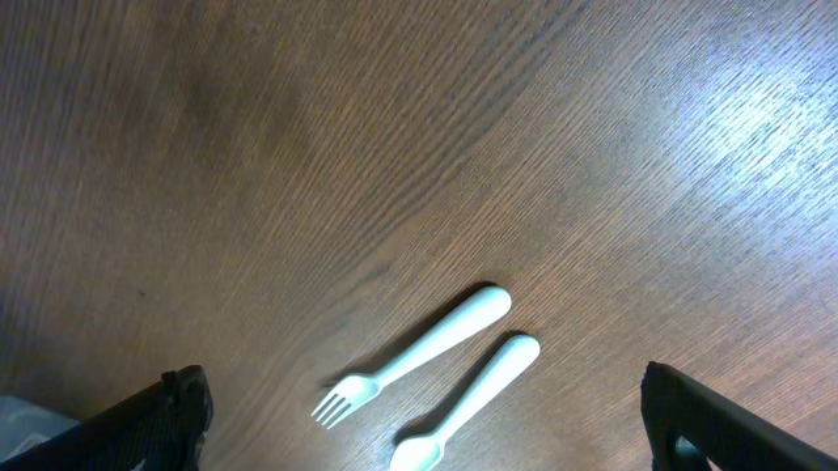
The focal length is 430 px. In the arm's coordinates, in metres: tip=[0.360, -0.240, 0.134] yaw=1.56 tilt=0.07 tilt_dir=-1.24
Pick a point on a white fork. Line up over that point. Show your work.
White fork: at (485, 308)
Spot straight below the gripper: (433, 183)
Error right in the image ≈ 0.032 m
Error up in the image ≈ -0.073 m
Image right, in the arm's axes = (cos(yaw), sin(yaw)) = (cos(1.56), sin(1.56)) = (0.011, 1.000)
Image up, in the arm's axes = (-sin(yaw), cos(yaw)) = (-1.000, 0.011)
Move = error right × image right + error up × image up = 0.032 × (0.011, 1.000) + (-0.073) × (-1.000, 0.011) = (0.073, 0.031) m
New position = tip + move = (0.360, -0.240) + (0.073, 0.031) = (0.433, -0.209) m
Length of the move = √(0.073² + 0.031²) = 0.079 m
Lined up before moving (within 0.02 m)? 0.079 ≥ 0.02, so no
